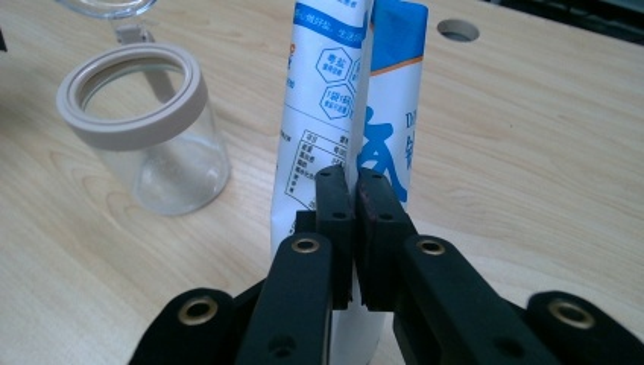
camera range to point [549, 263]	8.9 inches.
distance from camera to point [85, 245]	9.0 inches.
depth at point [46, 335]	7.7 inches.
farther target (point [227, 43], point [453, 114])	Point [227, 43].
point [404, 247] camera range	2.8 inches.
